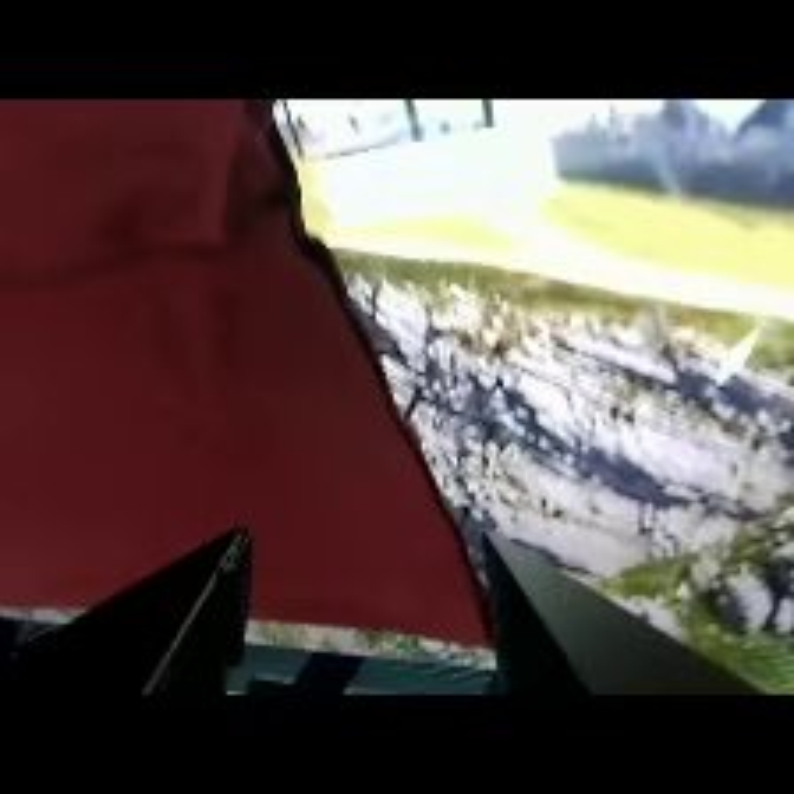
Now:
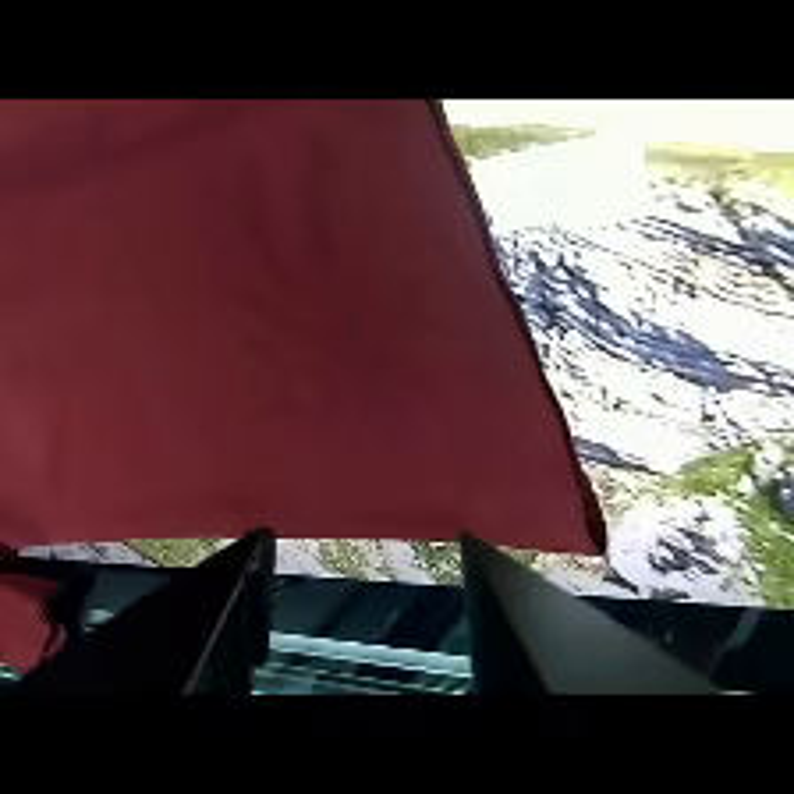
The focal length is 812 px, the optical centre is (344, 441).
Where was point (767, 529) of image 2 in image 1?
[705, 631]
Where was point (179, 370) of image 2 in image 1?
[109, 458]
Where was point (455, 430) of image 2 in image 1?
[399, 528]
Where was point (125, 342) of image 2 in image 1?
[50, 429]
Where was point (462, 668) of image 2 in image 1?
hidden
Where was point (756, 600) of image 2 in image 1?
hidden
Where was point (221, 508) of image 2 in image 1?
hidden
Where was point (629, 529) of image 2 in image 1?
hidden
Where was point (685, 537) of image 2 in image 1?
hidden
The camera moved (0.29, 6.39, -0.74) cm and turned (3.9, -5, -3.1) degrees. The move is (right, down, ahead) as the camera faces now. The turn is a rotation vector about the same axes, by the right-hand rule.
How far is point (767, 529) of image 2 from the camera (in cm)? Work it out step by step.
Match in image 1: (705, 631)
Lens distortion: small
Corrected for the turn = (705, 631) rotated by (-3.9, 5, 3.1) degrees = (789, 723)
Disparity in y = 723 − 529 = 194 px
Pixels from centre = 723 − 441 = 282 px
Depth = (focal length × move down − pixels from centre × move ahead) ÷ disparity = (812 × 6.39 − 282 × (-0.74)) ÷ 194 = (5188.68 − (-208.68)) ÷ 194 = 5397.36 ÷ 194 = 27.8 cm
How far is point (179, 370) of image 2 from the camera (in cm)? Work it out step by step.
Match in image 1: (109, 458)
Lens distortion: small
Corrected for the turn = (109, 458) rotated by (-3.9, 5, 3.1) degrees = (181, 502)
Disparity in y = 502 − 370 = 132 px
Pixels from centre = 502 − 441 = 61 px
Depth = (focal length × move down − pixels from centre × move ahead) ÷ disparity = (812 × 6.39 − 61 × (-0.74)) ÷ 132 = (5188.68 − (-45.14)) ÷ 132 = 5233.82 ÷ 132 = 39.7 cm
